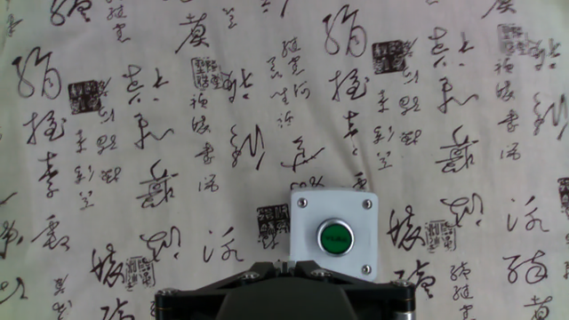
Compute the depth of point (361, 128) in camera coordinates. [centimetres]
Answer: 39 centimetres
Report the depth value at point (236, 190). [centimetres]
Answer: 39 centimetres
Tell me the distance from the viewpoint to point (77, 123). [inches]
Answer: 15 inches
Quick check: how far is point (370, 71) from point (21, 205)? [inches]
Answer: 14 inches
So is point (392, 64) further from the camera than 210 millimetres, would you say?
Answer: yes
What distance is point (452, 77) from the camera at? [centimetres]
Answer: 39 centimetres
